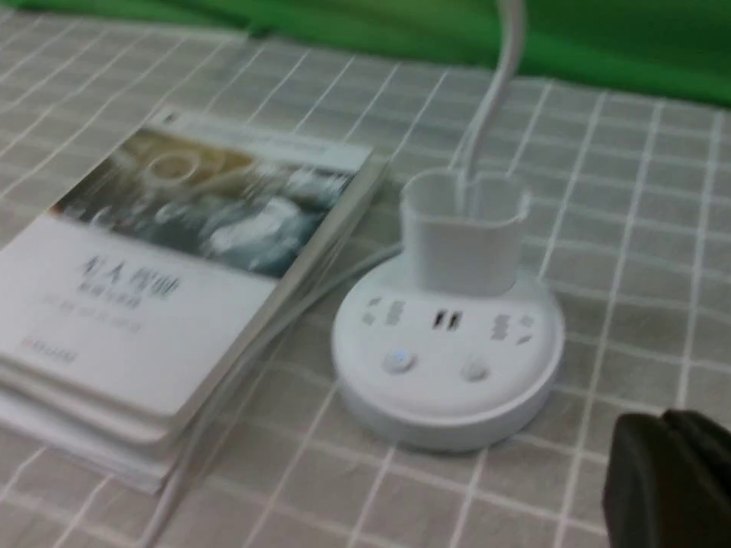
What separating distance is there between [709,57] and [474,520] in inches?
17.37

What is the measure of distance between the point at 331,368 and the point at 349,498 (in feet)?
0.279

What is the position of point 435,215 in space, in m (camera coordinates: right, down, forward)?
(0.041, -0.034, 0.398)

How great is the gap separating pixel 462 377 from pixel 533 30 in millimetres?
383

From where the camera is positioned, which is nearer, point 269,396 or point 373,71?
point 269,396

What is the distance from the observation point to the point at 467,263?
397mm

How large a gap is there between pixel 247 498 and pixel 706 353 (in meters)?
0.279

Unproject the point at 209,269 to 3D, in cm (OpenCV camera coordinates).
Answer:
(-9.7, -0.3, 43.8)

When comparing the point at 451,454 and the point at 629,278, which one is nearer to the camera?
the point at 451,454

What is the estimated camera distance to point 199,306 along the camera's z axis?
0.417 meters

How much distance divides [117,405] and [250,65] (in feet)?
1.329

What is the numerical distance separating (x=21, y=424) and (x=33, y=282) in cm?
8.8

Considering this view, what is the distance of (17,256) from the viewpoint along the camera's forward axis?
1.506ft

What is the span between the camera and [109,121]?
24.69 inches

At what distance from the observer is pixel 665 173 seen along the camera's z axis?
0.527 m

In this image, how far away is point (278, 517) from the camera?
35.8cm

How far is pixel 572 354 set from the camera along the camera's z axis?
16.39 inches

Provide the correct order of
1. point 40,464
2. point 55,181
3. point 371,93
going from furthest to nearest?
point 371,93 > point 55,181 > point 40,464

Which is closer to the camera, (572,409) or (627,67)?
(572,409)

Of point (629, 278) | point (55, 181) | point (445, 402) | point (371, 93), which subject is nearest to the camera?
point (445, 402)

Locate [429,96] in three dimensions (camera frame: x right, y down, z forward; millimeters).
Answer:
(57, -160, 621)

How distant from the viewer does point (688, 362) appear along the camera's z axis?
1.325 feet

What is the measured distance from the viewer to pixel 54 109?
646 mm
